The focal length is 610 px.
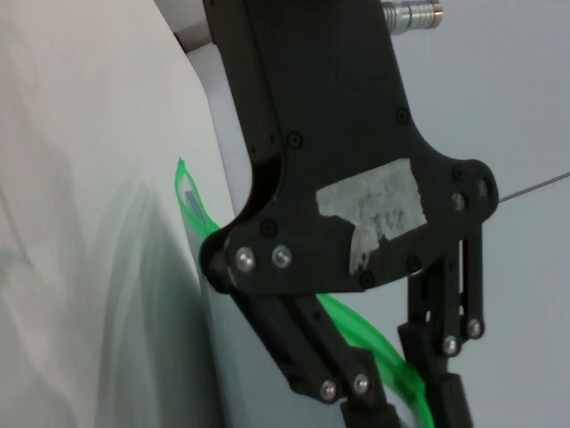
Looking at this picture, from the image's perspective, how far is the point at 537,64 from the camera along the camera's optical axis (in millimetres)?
598

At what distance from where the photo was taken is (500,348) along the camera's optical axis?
1.590 feet

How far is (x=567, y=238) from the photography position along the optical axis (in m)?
0.509

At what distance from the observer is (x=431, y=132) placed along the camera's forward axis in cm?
60.7

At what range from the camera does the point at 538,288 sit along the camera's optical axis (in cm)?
49.7

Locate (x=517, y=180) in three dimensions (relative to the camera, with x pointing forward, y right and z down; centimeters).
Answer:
(55.0, 21.0, -3.0)

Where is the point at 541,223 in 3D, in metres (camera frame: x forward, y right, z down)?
(0.521, 0.220, 0.008)

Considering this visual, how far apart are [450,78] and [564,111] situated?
0.116m

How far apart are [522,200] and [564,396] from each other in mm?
168

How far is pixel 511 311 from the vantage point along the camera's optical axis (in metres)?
0.495

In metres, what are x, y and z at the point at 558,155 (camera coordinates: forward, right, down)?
(0.548, 0.246, -0.053)

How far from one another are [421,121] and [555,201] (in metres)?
0.155

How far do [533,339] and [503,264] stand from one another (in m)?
0.066

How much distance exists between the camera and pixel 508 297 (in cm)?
50.1

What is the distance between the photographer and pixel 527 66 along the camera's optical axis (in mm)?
601

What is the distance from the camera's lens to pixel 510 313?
49.5 centimetres

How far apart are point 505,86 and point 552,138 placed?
2.94 inches

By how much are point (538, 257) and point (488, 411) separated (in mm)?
134
